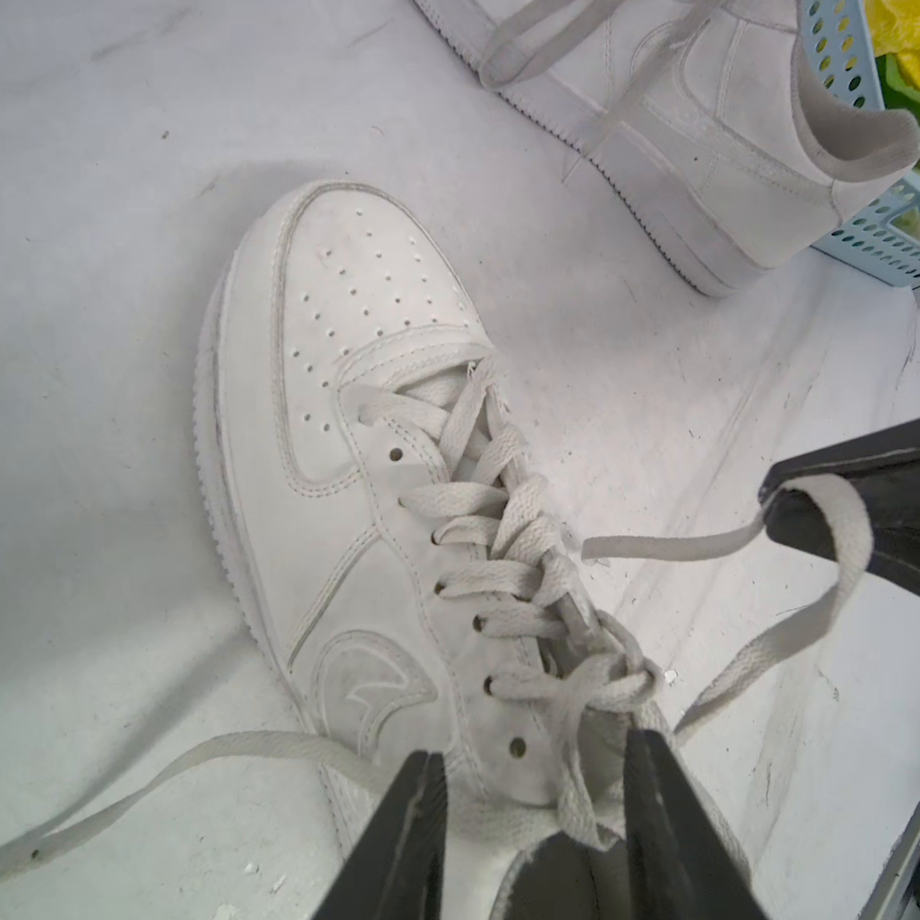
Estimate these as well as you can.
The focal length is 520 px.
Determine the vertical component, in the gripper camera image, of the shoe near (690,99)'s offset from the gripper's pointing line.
122 millimetres up
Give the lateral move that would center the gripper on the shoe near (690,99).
86 millimetres to the right
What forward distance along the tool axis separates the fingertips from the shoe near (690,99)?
230 millimetres
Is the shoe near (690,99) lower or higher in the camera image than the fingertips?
higher
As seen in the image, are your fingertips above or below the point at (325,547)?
below
